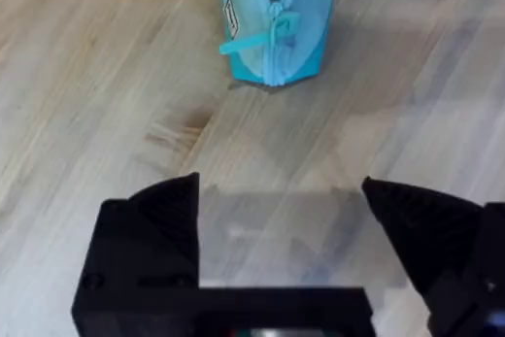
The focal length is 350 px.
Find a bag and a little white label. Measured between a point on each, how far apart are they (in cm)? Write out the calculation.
Bag: at (278, 19), depth ≈ 23.8 cm
Little white label: at (228, 10), depth ≈ 29.5 cm
Difference across the image ≈ 4.3 cm
Depth difference = 29.5 - 23.8 = 5.7 cm
Total distance = √(difference across the image² + depth difference²) = √(4.3² + 5.7²) = 7.1 cm
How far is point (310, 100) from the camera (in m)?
0.317
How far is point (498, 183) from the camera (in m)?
0.283
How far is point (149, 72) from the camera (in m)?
0.345
